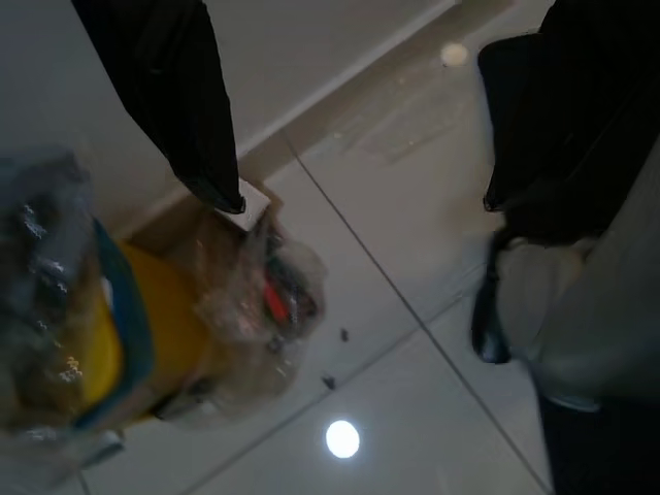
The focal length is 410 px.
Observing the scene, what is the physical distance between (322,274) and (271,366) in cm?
17.0

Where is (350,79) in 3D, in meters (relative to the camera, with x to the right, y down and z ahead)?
(0.033, -0.294, 0.686)

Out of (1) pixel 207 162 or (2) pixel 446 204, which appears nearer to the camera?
(1) pixel 207 162

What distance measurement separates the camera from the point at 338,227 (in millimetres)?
708

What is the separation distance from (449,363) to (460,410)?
71 mm

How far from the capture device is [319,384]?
0.661m

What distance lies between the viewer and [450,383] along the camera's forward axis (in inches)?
24.79

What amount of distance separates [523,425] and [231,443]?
45.2cm

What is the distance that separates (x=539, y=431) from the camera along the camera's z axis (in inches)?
23.38

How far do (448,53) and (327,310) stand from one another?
1.697 ft

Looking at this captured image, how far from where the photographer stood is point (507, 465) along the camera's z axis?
0.590 meters

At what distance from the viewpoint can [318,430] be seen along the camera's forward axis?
64.8 centimetres

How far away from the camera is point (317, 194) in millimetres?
727

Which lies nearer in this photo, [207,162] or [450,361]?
[207,162]

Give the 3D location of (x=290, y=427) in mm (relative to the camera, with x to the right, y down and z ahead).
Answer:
(-65, 278, 655)

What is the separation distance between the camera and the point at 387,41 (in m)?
0.683

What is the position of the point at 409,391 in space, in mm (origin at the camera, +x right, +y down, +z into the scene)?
(124, 214, 638)

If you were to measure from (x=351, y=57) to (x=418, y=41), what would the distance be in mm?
131

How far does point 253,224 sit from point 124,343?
348 millimetres

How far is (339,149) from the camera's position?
2.416 feet

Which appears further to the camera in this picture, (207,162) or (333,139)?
(333,139)
